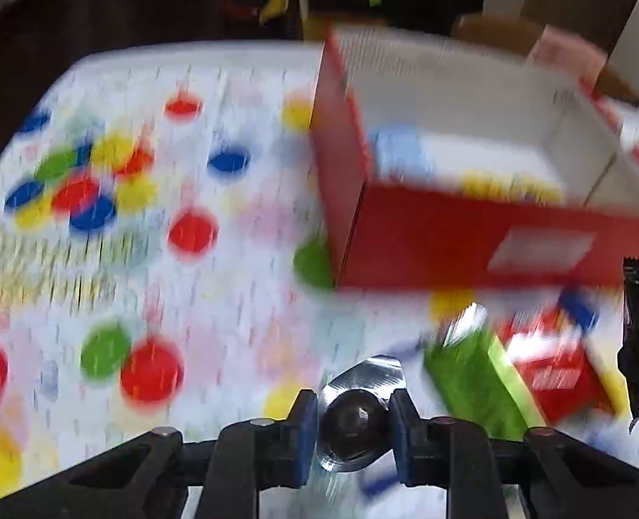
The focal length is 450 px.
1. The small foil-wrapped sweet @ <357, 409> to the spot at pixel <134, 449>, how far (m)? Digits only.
0.081
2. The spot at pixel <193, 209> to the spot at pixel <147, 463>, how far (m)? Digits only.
0.290
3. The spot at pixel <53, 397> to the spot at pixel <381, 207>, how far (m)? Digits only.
0.232
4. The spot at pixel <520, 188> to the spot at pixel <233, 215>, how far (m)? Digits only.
0.288
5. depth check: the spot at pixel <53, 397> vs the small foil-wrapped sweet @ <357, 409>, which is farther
spot at pixel <53, 397>
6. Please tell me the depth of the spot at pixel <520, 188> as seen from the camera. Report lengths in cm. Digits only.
42.9
